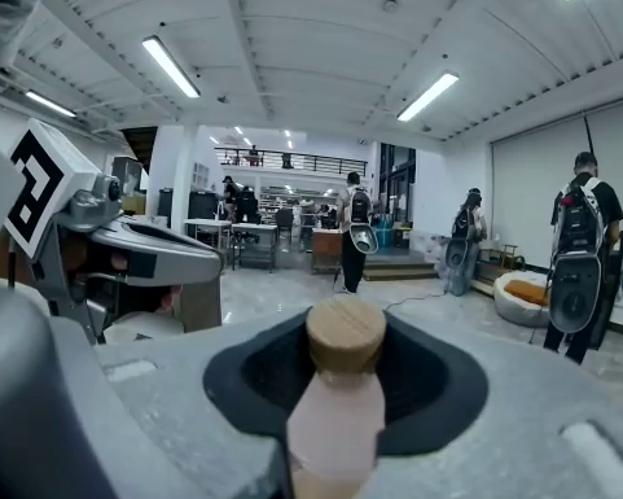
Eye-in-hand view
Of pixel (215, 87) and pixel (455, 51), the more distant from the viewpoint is pixel (215, 87).
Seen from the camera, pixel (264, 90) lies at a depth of 2.50 m.
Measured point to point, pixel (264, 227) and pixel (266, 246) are 0.73 m apart.
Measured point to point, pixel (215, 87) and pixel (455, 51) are 3.49 m apart.
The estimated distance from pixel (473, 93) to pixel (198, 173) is 6.68 m.
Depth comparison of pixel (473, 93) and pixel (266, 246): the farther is pixel (266, 246).
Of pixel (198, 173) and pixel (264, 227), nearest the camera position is pixel (264, 227).
